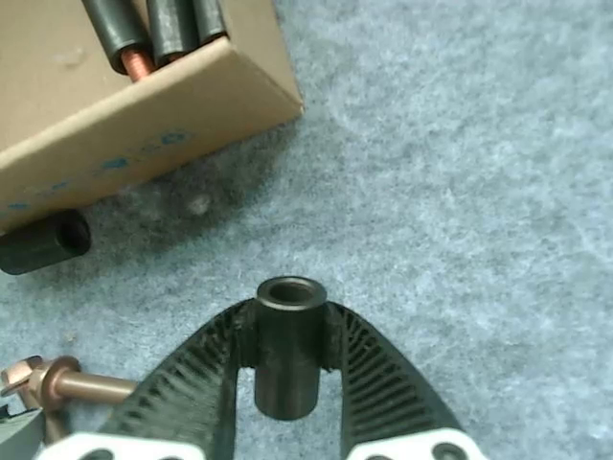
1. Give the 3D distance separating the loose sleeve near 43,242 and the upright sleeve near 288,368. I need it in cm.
approx 11.8 cm
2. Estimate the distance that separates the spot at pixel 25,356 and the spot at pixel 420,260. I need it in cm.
~17.4 cm
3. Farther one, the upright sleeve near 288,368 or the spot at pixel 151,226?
Farther: the spot at pixel 151,226
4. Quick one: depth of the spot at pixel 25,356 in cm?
Close to 18.8 cm.
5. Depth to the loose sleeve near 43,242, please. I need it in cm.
Somewhere near 16.8 cm.
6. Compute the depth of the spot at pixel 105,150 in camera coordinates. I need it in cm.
About 13.3 cm.
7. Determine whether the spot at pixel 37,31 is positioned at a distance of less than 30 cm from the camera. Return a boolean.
True
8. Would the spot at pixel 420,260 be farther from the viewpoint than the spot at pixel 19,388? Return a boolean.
False
